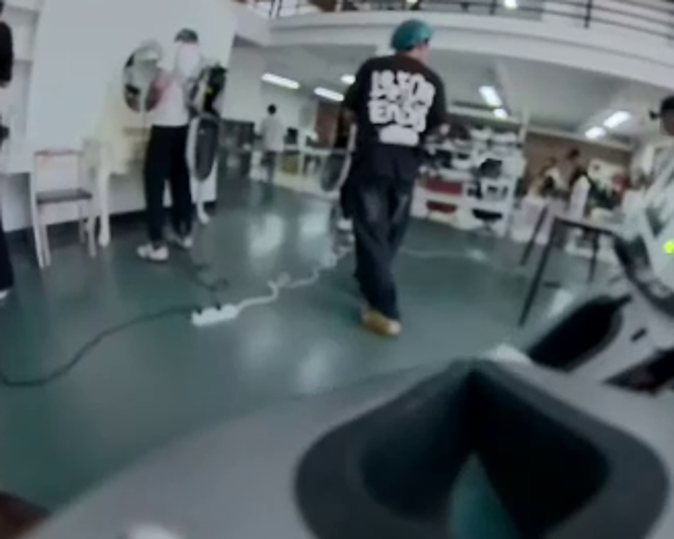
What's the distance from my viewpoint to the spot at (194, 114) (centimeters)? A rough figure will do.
205 cm.
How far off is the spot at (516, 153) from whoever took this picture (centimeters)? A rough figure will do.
316 cm.
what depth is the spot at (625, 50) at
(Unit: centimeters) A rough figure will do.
173 cm.
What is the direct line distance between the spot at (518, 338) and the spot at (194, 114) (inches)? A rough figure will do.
99 in.
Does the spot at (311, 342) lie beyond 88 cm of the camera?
Yes.
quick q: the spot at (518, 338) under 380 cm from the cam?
Yes.
